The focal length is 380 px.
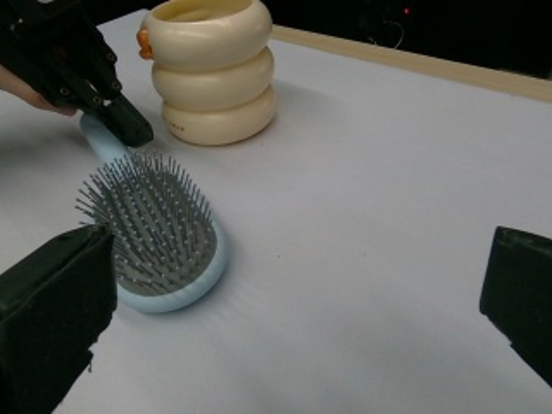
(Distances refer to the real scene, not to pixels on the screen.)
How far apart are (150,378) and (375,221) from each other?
0.158 meters

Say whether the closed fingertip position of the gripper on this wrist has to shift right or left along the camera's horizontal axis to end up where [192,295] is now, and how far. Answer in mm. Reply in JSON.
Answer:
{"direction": "left", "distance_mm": 49}

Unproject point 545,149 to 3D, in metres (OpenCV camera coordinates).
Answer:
(0.202, -0.043, 0.288)

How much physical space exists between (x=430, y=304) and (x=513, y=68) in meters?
1.456

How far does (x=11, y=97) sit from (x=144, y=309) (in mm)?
379

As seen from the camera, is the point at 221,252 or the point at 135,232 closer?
the point at 135,232

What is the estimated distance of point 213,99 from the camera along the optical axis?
28.1 centimetres

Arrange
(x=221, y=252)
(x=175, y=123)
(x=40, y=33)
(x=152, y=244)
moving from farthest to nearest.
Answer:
1. (x=175, y=123)
2. (x=40, y=33)
3. (x=221, y=252)
4. (x=152, y=244)

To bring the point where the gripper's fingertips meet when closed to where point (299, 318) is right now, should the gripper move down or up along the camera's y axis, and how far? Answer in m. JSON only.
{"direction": "down", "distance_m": 0.052}

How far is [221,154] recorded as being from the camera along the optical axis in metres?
0.309

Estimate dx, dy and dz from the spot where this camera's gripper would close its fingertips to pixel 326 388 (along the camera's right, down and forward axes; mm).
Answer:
(19, 76, 57)

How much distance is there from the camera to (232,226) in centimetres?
24.8

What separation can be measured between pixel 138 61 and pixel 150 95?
0.110 meters

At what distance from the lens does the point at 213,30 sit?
0.252m

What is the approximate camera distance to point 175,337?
19.2cm

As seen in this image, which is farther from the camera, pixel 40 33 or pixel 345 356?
pixel 40 33

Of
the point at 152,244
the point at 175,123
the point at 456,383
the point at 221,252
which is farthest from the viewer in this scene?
the point at 175,123

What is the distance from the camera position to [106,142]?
0.291 meters

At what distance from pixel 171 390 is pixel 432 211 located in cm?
18.7

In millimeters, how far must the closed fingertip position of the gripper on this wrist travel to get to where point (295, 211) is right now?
143

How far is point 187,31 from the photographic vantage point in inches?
9.89

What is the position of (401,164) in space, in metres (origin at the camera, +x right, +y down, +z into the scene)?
(0.094, -0.032, 0.286)

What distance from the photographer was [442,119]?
0.327m

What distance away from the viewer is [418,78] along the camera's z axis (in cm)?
38.7

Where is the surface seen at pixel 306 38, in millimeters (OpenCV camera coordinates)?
(43, -245, 548)

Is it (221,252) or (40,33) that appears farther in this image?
(40,33)

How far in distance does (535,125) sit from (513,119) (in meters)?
0.016
